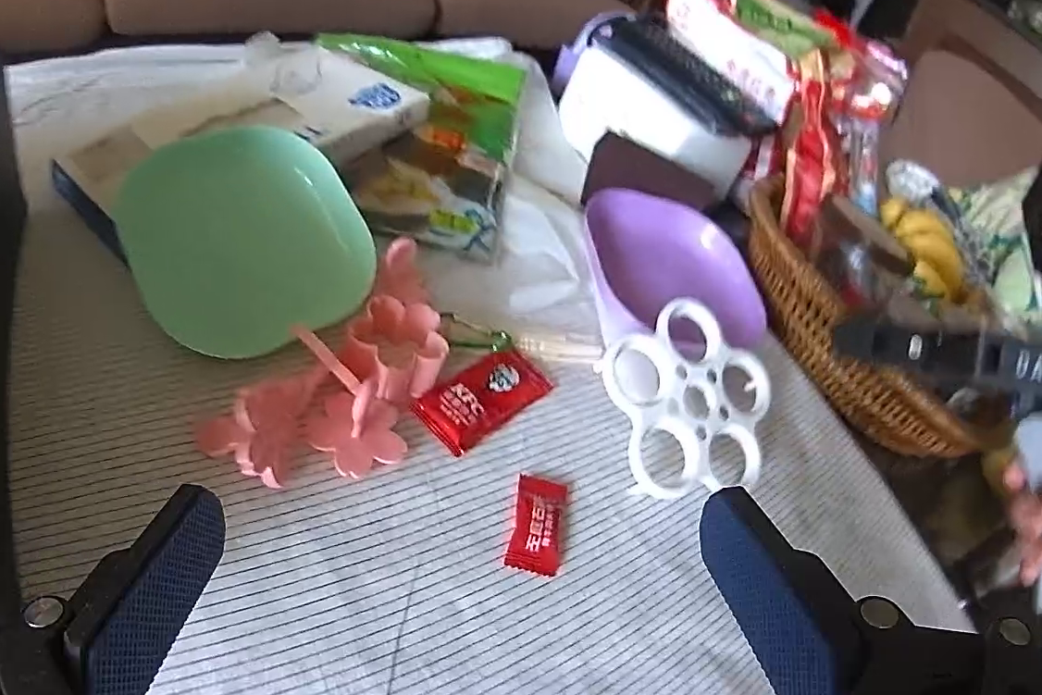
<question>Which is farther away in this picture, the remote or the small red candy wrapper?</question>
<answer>Looking at the remote and the small red candy wrapper, the one further back is the remote.</answer>
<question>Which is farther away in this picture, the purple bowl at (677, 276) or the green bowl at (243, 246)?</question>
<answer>Looking at the purple bowl at (677, 276) and the green bowl at (243, 246), the one further back is the purple bowl.</answer>
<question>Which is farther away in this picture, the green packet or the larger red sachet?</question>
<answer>Looking at the green packet and the larger red sachet, the one further back is the green packet.</answer>
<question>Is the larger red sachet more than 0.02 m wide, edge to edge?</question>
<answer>Yes.</answer>
